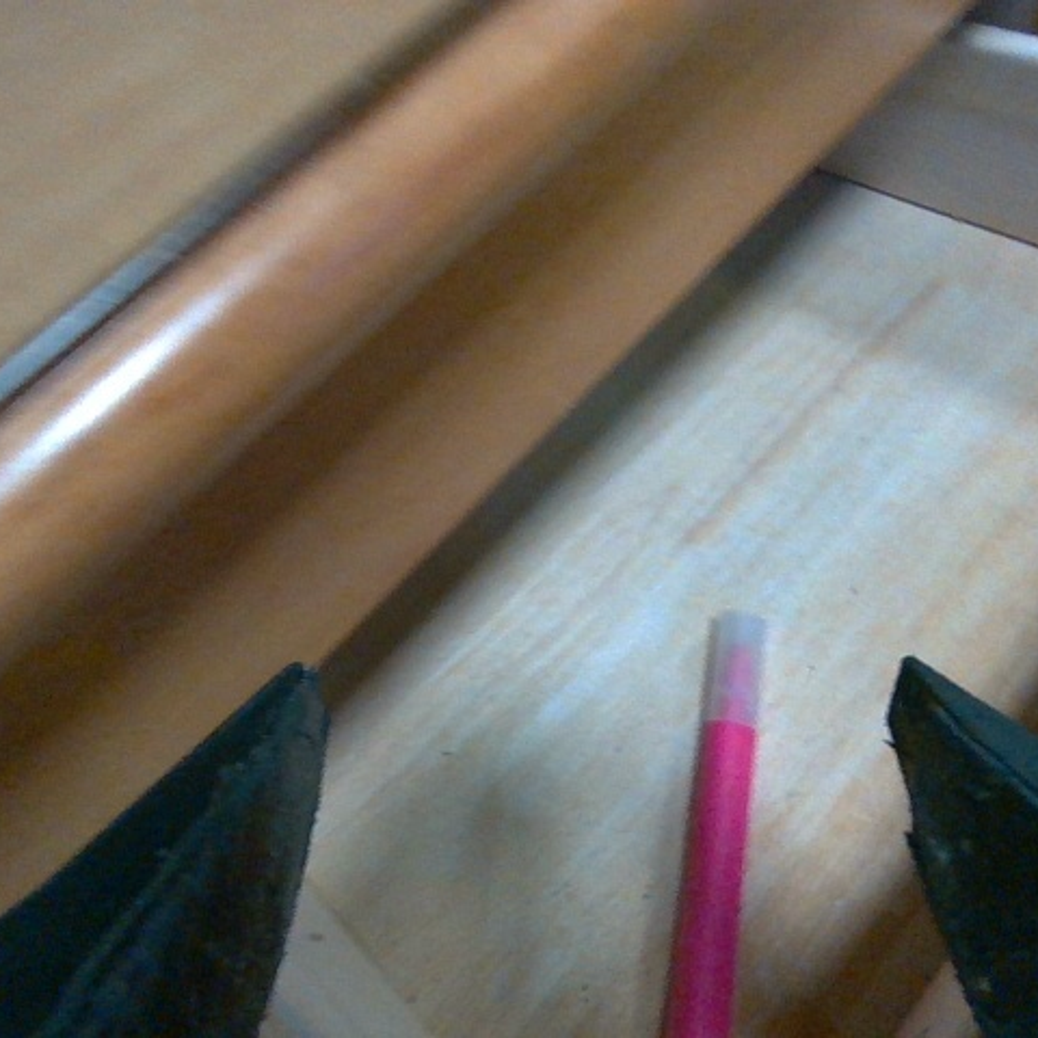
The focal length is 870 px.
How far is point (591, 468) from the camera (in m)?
0.323
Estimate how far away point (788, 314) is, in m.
0.340
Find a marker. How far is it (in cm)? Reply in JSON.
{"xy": [716, 855], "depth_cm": 23.5}
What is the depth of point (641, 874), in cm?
24.4
